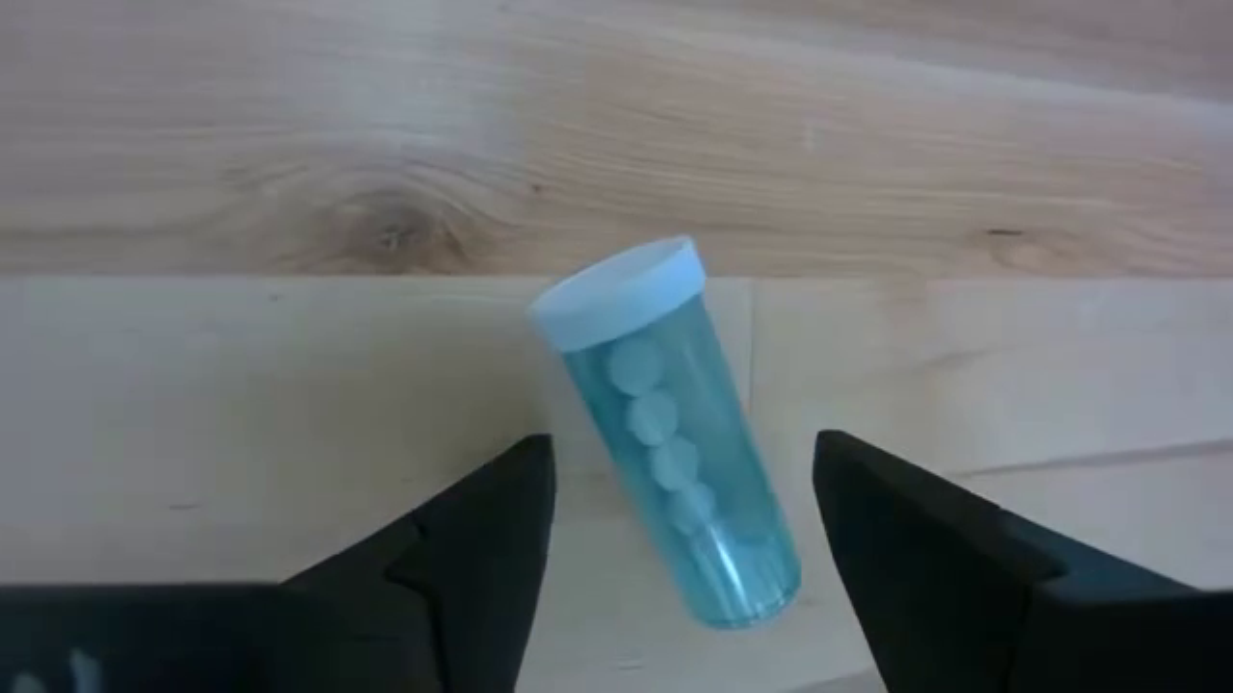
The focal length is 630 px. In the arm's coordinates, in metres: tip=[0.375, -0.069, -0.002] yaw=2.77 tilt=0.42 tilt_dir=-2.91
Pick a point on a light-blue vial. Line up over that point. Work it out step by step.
Light-blue vial: pixel (623, 318)
Where the gripper would land: (680, 461)
Error right in the picture ≈ -0.013 m
Error up in the picture ≈ 0.026 m
Picture right, in the arm's axes = (cos(yaw), sin(yaw)) = (cos(2.77), sin(2.77)) = (-0.932, 0.363)
Picture up, in the arm's axes = (-sin(yaw), cos(yaw)) = (-0.363, -0.932)
Move = error right · picture right + error up · picture up = -0.013 · (-0.932, 0.363) + 0.026 · (-0.363, -0.932) = (0.003, -0.029) m
Goal = tip + move = (0.375, -0.069) + (0.003, -0.029) = (0.378, -0.098) m
Distance to move = √(0.003² + (-0.029)²) = 0.029 m
Already lined up (within 0.02 m)? 0.029 ≥ 0.02, so no
